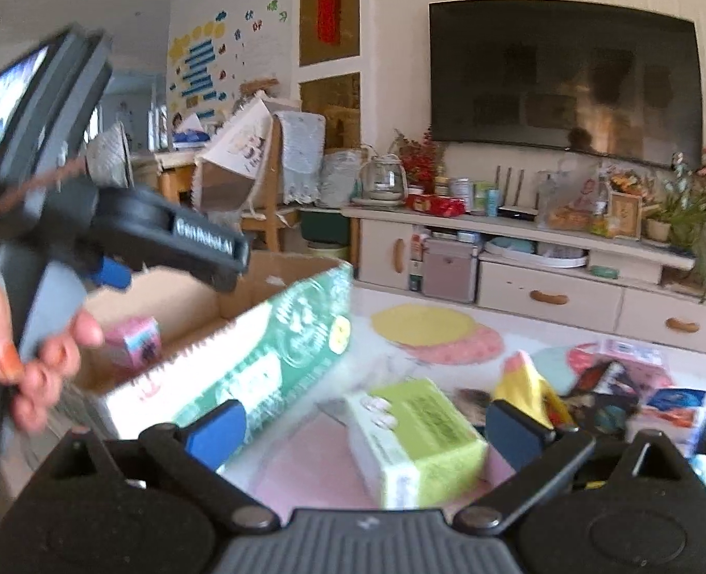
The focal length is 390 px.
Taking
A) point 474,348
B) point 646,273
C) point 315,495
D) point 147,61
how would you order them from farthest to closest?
1. point 147,61
2. point 646,273
3. point 474,348
4. point 315,495

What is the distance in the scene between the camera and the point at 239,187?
1.524 metres

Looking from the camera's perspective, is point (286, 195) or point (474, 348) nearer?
point (474, 348)

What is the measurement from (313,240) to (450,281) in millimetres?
650

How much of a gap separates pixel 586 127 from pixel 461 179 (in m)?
0.527

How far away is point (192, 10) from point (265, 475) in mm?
2968

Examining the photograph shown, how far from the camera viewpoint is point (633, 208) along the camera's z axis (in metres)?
1.039

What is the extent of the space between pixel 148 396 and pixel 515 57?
1.534 meters

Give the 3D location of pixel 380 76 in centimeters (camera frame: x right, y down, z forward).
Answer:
(11.2, -93.7, 152.5)

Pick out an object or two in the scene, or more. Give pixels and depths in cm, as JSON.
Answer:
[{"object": "lime-green rectangular carton", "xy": [416, 441], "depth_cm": 20.0}]

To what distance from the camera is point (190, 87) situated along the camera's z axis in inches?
86.57

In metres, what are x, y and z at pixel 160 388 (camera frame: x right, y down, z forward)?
(-0.105, 0.053, 0.184)

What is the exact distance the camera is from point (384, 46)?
57.99 inches

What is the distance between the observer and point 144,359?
0.272 meters

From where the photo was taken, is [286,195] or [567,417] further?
[286,195]

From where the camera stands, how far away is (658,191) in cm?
103.8

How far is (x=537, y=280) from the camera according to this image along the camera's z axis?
114.8cm

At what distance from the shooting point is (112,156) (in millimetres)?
1243
